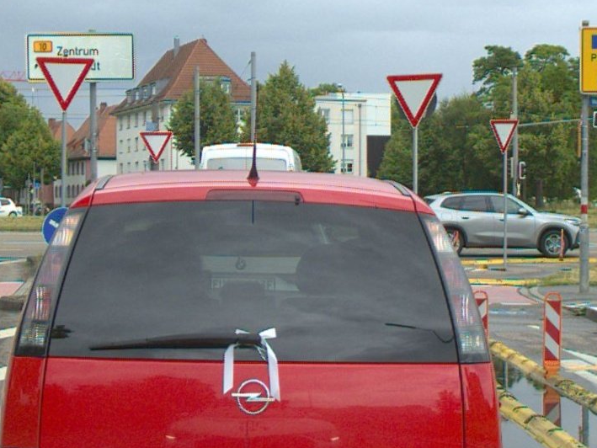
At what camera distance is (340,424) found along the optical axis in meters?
3.93

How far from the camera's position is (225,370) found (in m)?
3.91

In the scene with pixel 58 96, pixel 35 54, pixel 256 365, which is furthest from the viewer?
pixel 35 54

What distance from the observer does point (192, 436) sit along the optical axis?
3880 mm

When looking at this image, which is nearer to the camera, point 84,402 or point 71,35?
point 84,402

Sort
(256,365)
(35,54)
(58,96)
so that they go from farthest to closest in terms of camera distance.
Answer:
1. (35,54)
2. (58,96)
3. (256,365)

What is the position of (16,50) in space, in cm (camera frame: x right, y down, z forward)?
(-476, -279, 2277)

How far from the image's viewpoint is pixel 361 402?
155 inches

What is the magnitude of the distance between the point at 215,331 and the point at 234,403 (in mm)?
217

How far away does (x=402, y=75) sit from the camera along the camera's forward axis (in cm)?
1947

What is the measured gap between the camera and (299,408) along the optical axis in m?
3.92

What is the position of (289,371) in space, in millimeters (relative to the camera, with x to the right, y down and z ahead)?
(-27, 404, 3914)

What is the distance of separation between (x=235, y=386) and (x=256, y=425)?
12 cm

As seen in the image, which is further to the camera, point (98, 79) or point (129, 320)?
point (98, 79)

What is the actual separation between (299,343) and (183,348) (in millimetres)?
347

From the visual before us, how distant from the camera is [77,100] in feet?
61.1

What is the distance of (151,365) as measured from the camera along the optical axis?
3949 mm

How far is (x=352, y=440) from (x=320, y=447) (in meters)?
0.09

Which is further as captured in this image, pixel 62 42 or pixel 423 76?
pixel 62 42

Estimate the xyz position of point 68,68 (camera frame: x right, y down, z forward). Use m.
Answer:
(-3.21, -2.06, 18.85)

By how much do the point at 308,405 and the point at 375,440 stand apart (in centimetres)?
21

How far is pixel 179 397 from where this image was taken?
153 inches

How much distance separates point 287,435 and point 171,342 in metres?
0.42
